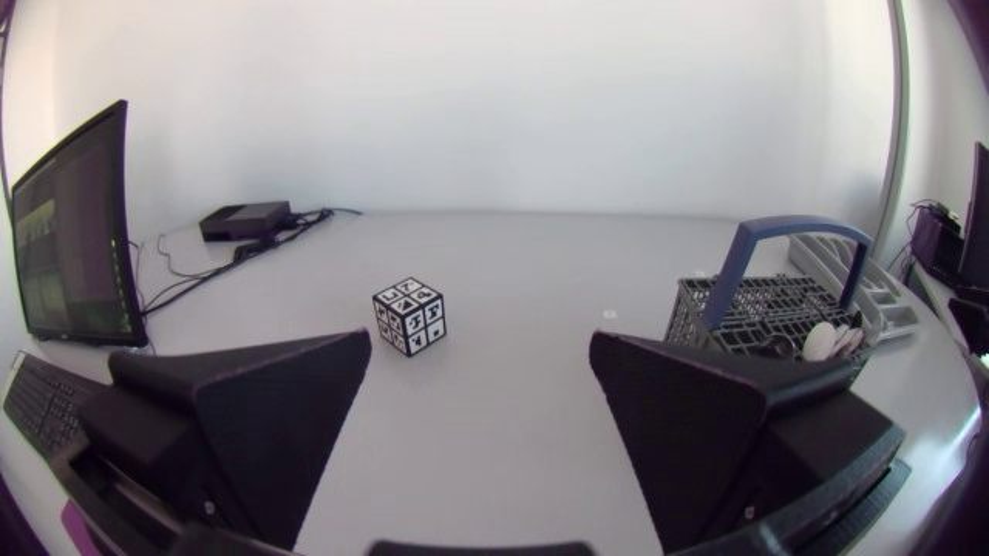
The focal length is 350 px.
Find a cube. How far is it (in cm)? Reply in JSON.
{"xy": [411, 315], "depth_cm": 37.3}
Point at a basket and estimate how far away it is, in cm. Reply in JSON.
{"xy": [759, 309], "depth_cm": 24.6}
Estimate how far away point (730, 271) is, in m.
0.215
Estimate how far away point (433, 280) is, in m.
0.542
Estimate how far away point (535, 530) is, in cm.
20.5
